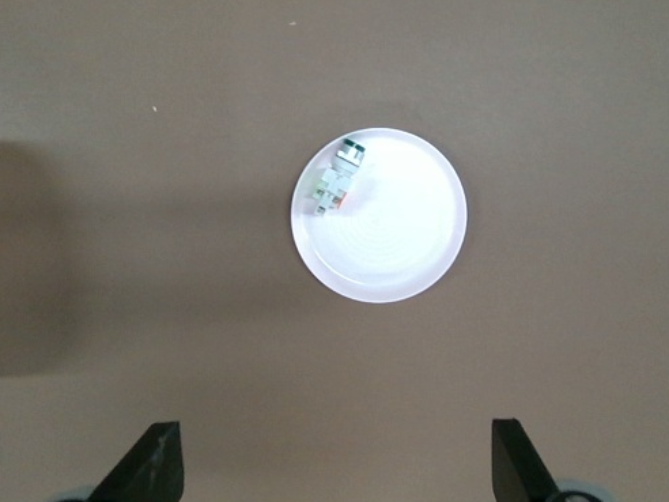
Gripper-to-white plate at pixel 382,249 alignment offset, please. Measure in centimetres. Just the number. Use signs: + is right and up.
(+2.7, +0.1)
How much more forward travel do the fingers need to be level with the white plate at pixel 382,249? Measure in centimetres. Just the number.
40.9
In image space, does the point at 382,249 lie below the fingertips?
no
